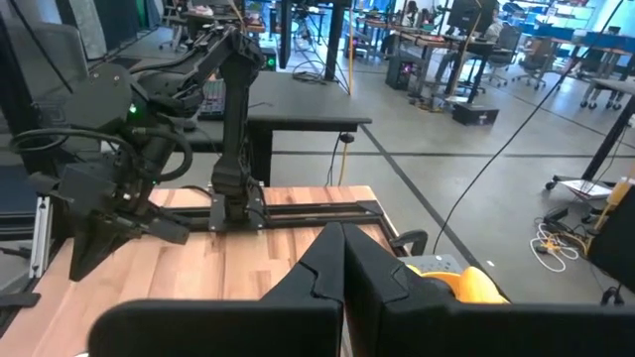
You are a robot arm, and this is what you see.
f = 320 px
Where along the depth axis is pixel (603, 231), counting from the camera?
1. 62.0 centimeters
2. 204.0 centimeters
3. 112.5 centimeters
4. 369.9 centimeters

2

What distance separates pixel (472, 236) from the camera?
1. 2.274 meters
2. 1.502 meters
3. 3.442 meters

1

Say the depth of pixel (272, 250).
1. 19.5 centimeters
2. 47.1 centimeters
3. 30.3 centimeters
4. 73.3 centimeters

4

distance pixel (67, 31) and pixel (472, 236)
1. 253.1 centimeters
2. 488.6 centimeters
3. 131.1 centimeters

1

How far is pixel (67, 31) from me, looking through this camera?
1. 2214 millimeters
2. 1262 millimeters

2

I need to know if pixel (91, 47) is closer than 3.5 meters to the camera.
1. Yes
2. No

2

